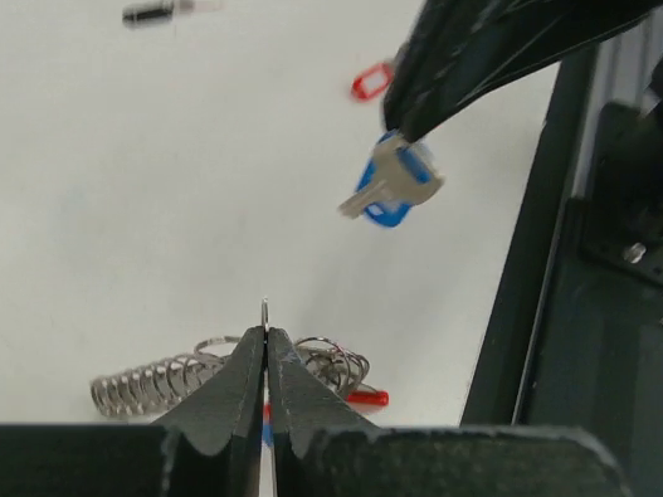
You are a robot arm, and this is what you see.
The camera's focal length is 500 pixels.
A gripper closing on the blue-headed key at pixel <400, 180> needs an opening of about 2.2 cm.
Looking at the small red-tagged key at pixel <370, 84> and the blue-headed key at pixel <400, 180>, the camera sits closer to the blue-headed key.
